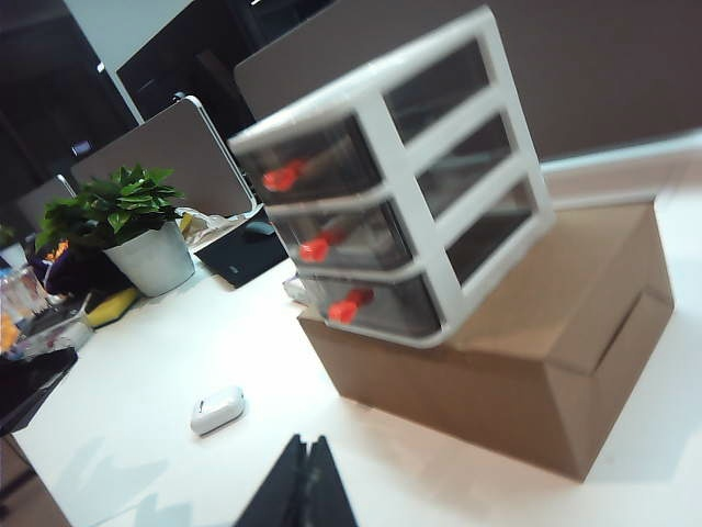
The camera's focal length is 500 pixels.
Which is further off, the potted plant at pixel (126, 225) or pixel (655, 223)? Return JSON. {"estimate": "potted plant at pixel (126, 225)"}
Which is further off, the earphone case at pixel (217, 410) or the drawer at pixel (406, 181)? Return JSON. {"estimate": "earphone case"}
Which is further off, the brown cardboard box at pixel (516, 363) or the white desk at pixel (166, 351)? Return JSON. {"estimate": "white desk"}
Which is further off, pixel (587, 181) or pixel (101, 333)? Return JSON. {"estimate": "pixel (101, 333)"}
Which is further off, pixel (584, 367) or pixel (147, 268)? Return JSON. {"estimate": "pixel (147, 268)"}
